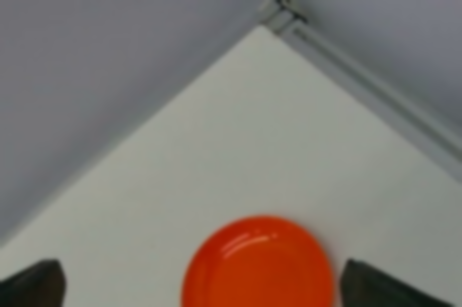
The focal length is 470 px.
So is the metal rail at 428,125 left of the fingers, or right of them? right
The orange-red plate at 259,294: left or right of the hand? right
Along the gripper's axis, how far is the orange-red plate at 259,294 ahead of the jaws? 14.6 cm
